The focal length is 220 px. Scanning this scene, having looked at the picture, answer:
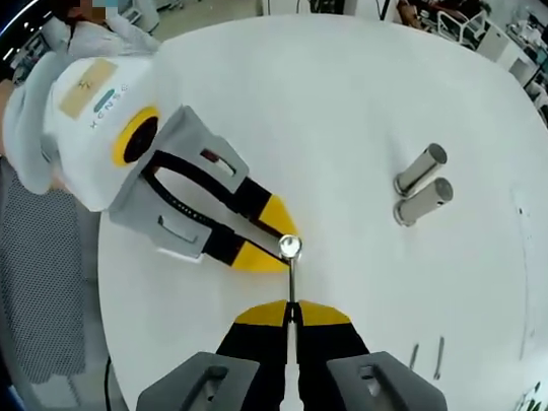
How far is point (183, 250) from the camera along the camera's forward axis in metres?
0.121

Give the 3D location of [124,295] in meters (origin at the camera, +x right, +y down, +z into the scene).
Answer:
(-0.157, 0.093, 0.170)

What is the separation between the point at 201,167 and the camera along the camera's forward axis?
126 mm

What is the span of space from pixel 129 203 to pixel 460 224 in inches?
11.56

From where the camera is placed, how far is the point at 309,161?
0.201m

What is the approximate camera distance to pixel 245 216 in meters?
0.145

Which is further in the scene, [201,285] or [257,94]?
[257,94]

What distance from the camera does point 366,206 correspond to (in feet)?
0.602

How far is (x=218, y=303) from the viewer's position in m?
0.166

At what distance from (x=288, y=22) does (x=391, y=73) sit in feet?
0.732

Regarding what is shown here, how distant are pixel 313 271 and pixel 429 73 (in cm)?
37.8

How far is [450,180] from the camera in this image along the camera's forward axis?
7.28 inches

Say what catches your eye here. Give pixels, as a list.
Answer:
- cotter pin (291, 280)

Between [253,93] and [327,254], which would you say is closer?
[327,254]

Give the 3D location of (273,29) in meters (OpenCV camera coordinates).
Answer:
(-0.004, -0.319, 0.295)

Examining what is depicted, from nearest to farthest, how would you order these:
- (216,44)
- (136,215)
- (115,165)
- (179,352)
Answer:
(115,165) < (136,215) < (179,352) < (216,44)

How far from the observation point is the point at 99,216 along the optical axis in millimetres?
214

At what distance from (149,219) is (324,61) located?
0.295m
